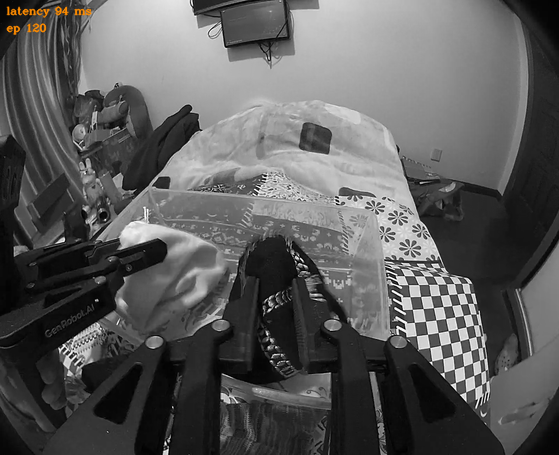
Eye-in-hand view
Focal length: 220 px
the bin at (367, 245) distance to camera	177 mm
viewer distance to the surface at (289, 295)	111 mm
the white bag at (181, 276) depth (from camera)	166 mm
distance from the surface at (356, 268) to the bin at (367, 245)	36 mm
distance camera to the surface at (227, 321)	76 mm
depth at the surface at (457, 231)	967 mm
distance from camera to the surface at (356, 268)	203 mm
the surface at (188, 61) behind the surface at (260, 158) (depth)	494 mm
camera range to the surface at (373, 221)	173 mm
